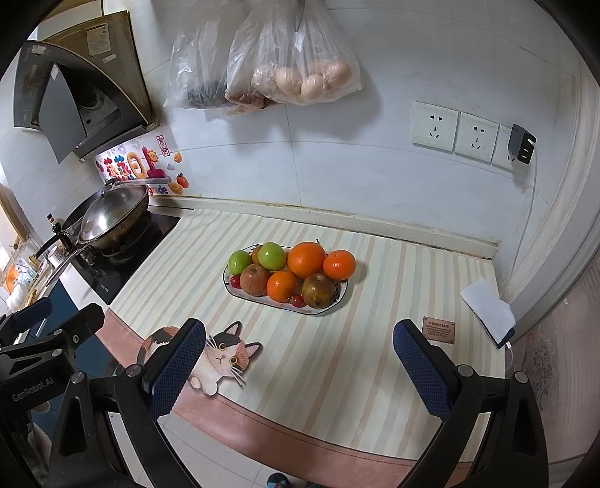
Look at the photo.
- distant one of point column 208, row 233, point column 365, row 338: point column 208, row 233
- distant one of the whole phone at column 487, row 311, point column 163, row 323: point column 163, row 323
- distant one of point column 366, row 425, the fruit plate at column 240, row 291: fruit plate at column 240, row 291
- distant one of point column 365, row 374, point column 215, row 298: point column 215, row 298
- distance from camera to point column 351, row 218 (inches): 22.2
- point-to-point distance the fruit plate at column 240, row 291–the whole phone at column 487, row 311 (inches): 20.9
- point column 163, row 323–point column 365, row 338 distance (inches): 17.2
